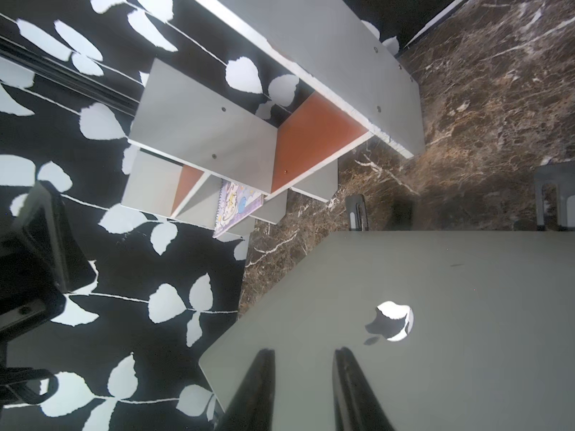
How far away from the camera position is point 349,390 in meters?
0.068

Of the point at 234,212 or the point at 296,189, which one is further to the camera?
the point at 234,212

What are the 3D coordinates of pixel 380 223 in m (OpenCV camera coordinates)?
(0.155, 0.014, 0.394)

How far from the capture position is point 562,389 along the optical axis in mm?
92

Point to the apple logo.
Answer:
[394, 320]

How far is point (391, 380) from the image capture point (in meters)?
0.132

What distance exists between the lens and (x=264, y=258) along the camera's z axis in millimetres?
696

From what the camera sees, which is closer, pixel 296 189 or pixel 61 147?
pixel 296 189

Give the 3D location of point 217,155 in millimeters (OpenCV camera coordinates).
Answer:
(-120, -97, 432)

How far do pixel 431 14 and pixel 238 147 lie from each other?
0.407 metres

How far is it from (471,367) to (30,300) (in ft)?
0.972

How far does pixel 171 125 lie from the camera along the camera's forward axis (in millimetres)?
396

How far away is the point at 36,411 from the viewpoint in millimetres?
522

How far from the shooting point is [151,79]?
39.5cm

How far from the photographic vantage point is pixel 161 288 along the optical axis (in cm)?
69.5

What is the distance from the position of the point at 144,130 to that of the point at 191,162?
74mm

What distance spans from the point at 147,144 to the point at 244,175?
0.508ft

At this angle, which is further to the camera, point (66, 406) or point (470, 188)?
point (66, 406)
